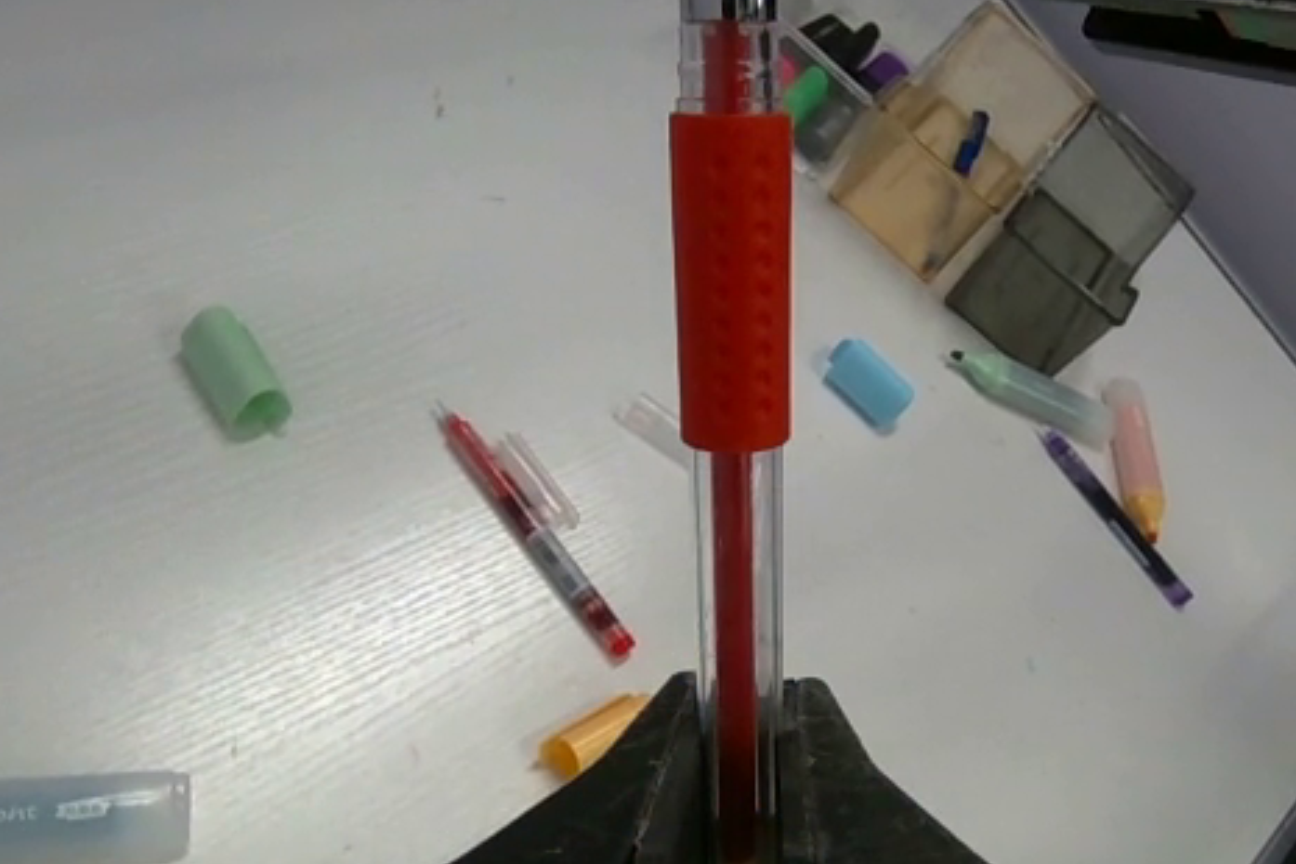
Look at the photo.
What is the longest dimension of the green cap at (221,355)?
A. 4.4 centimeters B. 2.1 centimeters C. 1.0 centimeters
A.
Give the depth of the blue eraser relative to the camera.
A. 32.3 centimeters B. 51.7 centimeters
B.
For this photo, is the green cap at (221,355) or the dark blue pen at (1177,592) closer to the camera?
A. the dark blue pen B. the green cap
B.
